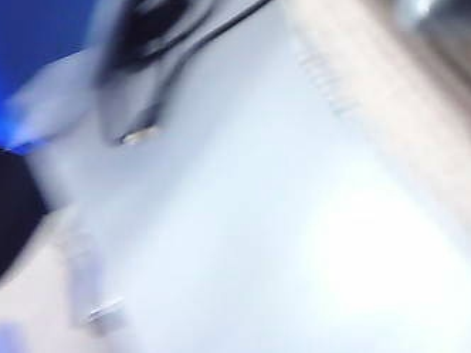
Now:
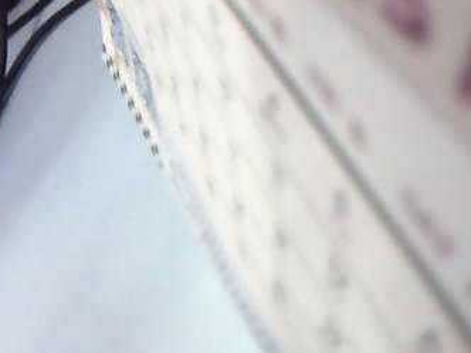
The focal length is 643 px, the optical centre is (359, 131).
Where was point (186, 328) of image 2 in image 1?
[301, 249]
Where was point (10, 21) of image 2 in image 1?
[164, 42]
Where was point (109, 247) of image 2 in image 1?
[246, 200]
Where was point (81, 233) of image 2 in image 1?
[225, 192]
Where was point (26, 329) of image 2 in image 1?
[185, 256]
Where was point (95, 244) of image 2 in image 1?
[235, 199]
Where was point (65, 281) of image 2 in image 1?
[214, 223]
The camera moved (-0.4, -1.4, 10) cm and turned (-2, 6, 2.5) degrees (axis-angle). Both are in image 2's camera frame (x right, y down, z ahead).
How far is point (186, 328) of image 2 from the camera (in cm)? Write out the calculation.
Same point in image 1: (301, 249)
Lens distortion: small
Corrected for the turn = (301, 249) rotated by (2, -6, -2.5) degrees = (238, 231)
Shift in y = 231 - 328 = -97 px
Pixels from centre = 231 - 131 = 100 px
Depth = (focal length × move down - pixels from centre × move ahead) / shift = (643 × (-1.4) - 100 × 10) / (-97) = (-900.2 - 1000) / (-97) = -1900.2 / (-97) = 19.6 cm
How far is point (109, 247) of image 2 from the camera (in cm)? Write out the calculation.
Same point in image 1: (246, 200)
Lens distortion: small
Corrected for the turn = (246, 200) rotated by (2, -6, -2.5) degrees = (178, 185)
Shift in x = 178 - 109 = 69 px
Pixels from centre = 178 - 359 = -181 px
Depth = (focal length × move right - pixels from centre × move ahead) / shift = (643 × (-0.4) - (-181) × 10) / 69 = (-257.2 - (-1810)) / 69 = 1552.8 / 69 = 22.5 cm
